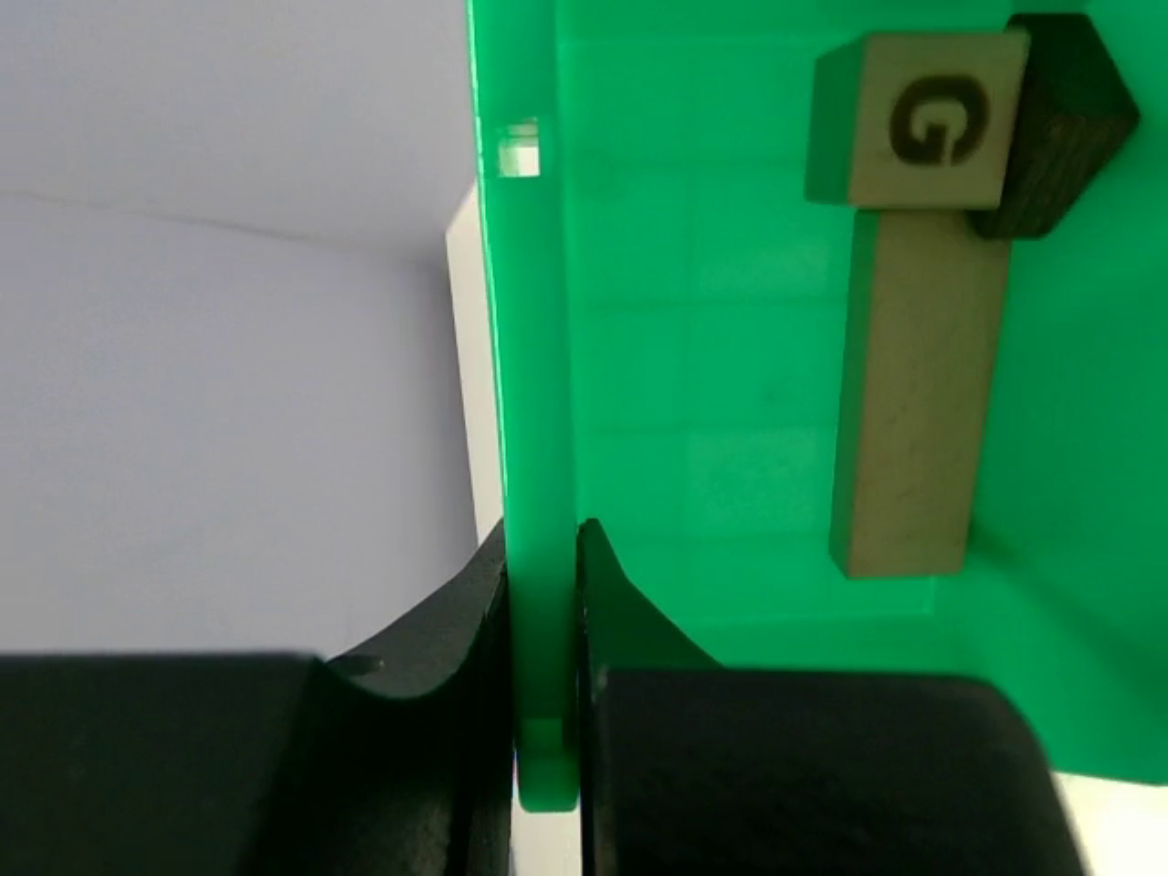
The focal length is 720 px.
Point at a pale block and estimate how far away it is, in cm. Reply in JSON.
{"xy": [915, 110], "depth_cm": 14.4}
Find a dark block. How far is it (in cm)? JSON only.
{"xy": [1077, 108], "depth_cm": 13.6}
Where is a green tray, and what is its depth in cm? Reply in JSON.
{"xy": [667, 278], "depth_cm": 17.2}
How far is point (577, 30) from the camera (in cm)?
15.6
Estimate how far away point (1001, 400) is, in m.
0.17
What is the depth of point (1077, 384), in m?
0.15
